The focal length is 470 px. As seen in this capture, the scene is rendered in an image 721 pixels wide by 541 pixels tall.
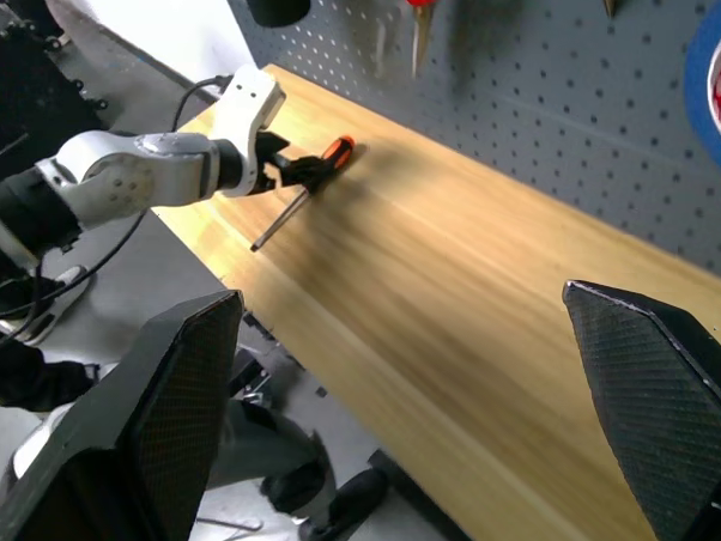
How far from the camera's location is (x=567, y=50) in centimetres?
35.4

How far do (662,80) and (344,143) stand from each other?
34.4 cm

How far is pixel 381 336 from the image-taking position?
0.435 metres

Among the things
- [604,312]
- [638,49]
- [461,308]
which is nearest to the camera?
[604,312]

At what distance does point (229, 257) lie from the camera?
0.541 meters

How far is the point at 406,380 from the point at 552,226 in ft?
0.686

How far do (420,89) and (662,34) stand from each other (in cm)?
26.6

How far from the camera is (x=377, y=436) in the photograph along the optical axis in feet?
1.254

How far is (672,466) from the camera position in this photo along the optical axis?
6.9 centimetres

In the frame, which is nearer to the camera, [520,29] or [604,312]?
[604,312]

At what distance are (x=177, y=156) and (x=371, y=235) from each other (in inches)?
8.26

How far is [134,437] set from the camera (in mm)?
60

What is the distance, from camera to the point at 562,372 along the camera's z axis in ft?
1.230

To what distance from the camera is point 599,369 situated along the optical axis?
90 mm

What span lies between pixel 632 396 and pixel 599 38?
13.11 inches

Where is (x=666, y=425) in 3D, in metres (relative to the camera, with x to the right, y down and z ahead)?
(0.046, 0.024, 0.071)

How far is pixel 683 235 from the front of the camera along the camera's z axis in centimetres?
39.1

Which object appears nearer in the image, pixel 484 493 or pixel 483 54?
pixel 484 493

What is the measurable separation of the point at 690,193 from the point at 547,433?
0.217m

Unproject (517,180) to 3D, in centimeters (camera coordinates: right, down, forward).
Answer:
(16.8, -9.7, 50.4)

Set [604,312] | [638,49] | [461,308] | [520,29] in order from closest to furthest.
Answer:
[604,312] → [638,49] → [520,29] → [461,308]

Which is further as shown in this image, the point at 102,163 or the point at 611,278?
the point at 611,278

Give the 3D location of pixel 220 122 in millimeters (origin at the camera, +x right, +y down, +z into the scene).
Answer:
(-132, -141, 448)
